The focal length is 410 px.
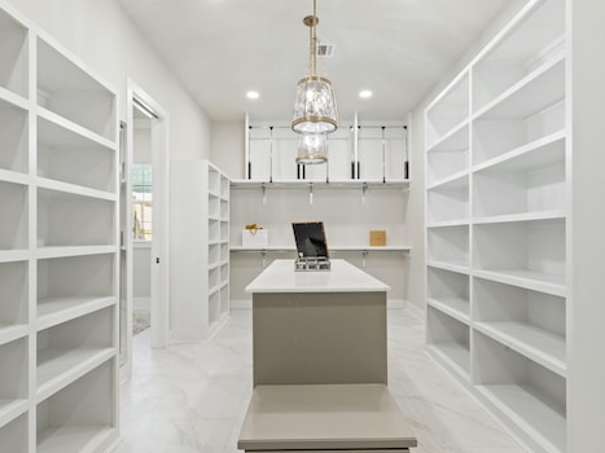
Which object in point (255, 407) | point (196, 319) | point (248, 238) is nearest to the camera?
point (255, 407)

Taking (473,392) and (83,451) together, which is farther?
(473,392)

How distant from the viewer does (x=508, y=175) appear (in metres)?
3.03

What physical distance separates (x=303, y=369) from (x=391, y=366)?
2.00 m

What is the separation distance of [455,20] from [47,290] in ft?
11.8

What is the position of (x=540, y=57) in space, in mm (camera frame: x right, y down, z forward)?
(1662, -1178, 2861)

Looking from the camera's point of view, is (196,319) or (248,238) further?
(248,238)

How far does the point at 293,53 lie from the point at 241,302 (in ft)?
12.0

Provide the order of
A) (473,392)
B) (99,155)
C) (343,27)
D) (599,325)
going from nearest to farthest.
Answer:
(599,325) < (99,155) < (473,392) < (343,27)

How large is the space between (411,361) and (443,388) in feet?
2.12

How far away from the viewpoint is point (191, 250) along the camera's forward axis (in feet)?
14.6

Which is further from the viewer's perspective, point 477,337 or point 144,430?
point 477,337

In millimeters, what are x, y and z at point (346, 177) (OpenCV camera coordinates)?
(672, -738, 6240)

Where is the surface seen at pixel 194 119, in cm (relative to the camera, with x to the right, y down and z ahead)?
(-141, -140, 541)

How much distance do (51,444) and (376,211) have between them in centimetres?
508

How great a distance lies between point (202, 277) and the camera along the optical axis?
176 inches

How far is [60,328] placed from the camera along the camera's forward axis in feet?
7.45

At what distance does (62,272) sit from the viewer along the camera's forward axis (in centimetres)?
230

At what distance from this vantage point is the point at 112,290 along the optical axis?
2306 mm

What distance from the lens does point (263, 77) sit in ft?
15.2

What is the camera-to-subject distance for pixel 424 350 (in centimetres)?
407

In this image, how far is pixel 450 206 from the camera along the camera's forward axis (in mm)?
4066

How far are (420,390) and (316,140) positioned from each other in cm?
213
